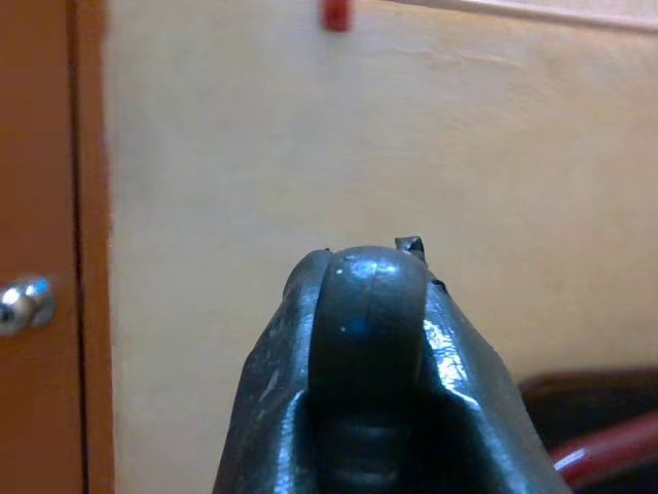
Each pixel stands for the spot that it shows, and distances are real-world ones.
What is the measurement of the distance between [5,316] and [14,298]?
2.1cm

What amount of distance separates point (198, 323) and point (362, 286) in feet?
1.655

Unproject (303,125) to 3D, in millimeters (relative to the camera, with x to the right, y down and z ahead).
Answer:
(-32, -139, 508)

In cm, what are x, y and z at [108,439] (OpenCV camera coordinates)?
(-28.4, 25.6, 53.3)

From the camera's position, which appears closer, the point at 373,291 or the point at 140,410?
the point at 373,291

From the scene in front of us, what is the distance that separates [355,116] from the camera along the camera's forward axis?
51.6cm

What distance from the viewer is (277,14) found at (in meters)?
0.485

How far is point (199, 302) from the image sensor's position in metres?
0.522

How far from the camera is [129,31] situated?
47.0cm

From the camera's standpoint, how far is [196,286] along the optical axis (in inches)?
20.43

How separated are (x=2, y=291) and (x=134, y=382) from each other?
180mm

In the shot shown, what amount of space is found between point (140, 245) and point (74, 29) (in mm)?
250

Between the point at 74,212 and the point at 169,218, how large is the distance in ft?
0.344

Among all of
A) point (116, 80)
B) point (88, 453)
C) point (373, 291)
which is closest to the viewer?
point (373, 291)

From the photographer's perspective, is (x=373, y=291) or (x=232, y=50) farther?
(x=232, y=50)

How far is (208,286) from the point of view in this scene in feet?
1.707

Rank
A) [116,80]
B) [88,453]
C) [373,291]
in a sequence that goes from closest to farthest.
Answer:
[373,291] < [116,80] < [88,453]

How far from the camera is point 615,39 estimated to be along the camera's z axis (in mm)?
563

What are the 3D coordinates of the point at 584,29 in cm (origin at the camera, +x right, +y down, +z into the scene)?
(33.7, -27.8, 55.4)

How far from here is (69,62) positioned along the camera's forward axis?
0.460m

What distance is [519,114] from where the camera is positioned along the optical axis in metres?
0.552

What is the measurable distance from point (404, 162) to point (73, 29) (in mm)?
409
